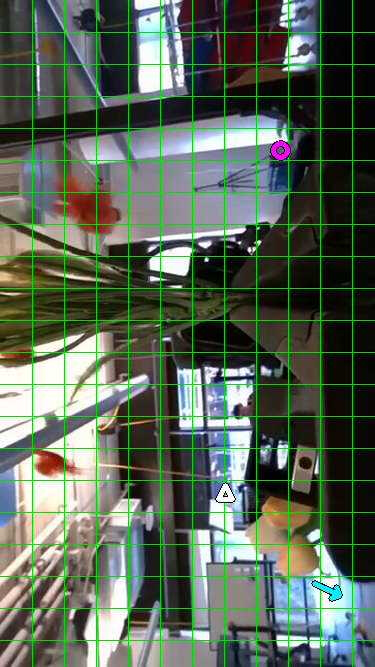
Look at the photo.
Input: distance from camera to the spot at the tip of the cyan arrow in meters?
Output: ~3.8 metres
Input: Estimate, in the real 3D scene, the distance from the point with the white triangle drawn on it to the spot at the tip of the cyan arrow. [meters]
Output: ~1.6 metres
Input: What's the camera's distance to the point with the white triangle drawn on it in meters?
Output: ~4.5 metres
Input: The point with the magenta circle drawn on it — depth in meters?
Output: ~4.3 metres
